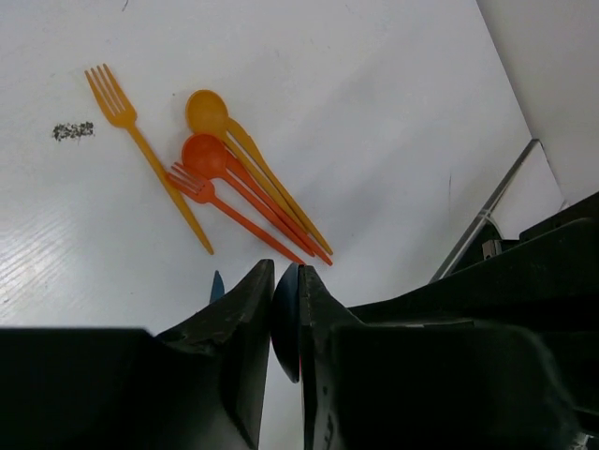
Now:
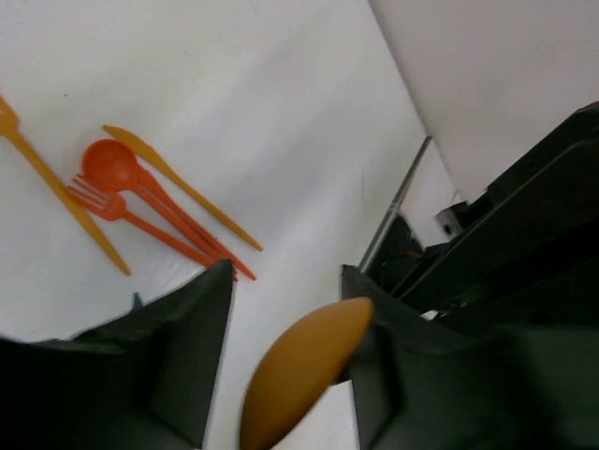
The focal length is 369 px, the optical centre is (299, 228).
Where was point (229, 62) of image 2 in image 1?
[319, 62]
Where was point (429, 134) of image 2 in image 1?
[534, 137]
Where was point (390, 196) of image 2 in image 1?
[481, 202]
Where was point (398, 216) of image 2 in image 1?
[488, 223]
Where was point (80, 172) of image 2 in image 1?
[180, 161]
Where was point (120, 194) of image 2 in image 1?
[211, 181]
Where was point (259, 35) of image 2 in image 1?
[350, 35]
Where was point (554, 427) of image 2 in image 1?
on the gripper
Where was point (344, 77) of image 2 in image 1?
[438, 75]
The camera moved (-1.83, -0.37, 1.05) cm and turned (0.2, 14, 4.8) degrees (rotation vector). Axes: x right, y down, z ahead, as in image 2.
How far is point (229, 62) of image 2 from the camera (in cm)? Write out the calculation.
Same point in image 1: (319, 62)
Lens distortion: small
Without the rotation = (319, 62) rotated by (-0.2, -14, -4.8) degrees = (214, 63)
Shift in x = 214 − 229 = -15 px
Pixels from centre = 214 − 299 = -85 px
Depth = (focal length × move right − pixels from centre × move ahead) / shift = (369 × (-1.83) − (-85) × 1.05) / (-15) = (-675.27 − (-89.25)) / (-15) = -586.02 / (-15) = 39.1 cm
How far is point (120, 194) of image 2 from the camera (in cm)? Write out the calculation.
Same point in image 1: (211, 181)
Lens distortion: small
Without the rotation = (211, 181) rotated by (-0.2, -14, -4.8) degrees = (104, 190)
Shift in x = 104 − 120 = -16 px
Pixels from centre = 104 − 299 = -195 px
Depth = (focal length × move right − pixels from centre × move ahead) / shift = (369 × (-1.83) − (-195) × 1.05) / (-16) = (-675.27 − (-204.75)) / (-16) = -470.52 / (-16) = 29.4 cm
